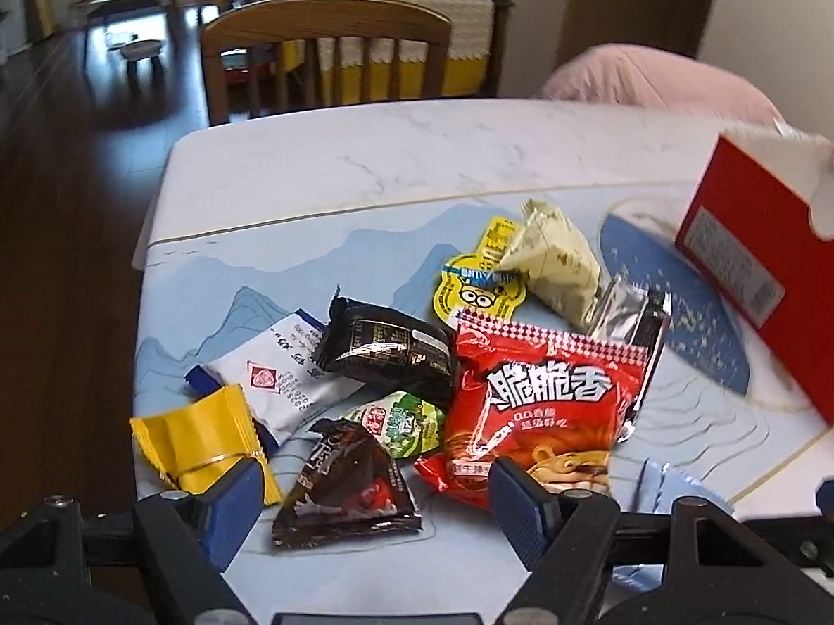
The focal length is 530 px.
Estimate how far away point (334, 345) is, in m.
0.246
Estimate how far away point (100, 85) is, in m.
2.429
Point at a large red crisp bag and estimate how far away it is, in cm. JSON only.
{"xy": [541, 398], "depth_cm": 23.7}
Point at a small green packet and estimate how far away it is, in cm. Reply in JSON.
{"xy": [404, 424], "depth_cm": 23.9}
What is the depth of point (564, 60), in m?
2.104
